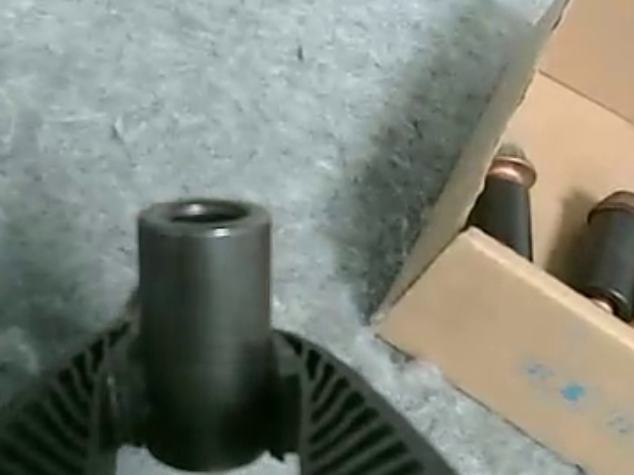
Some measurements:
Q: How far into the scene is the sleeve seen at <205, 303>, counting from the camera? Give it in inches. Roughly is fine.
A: Somewhere near 4in.
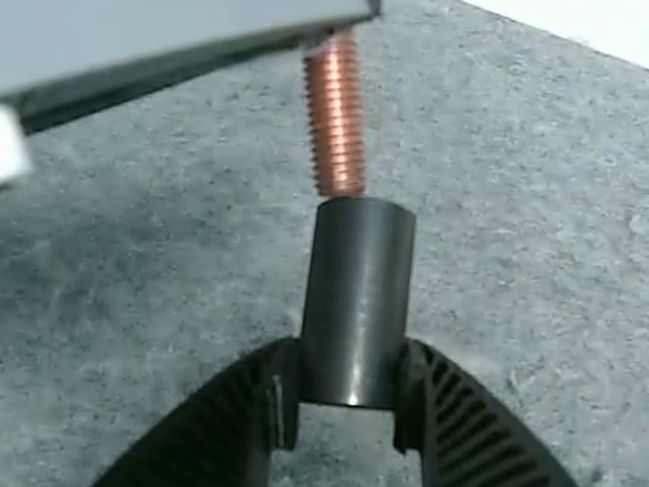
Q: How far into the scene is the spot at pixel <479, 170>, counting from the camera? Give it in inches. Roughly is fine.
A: Somewhere near 13in.
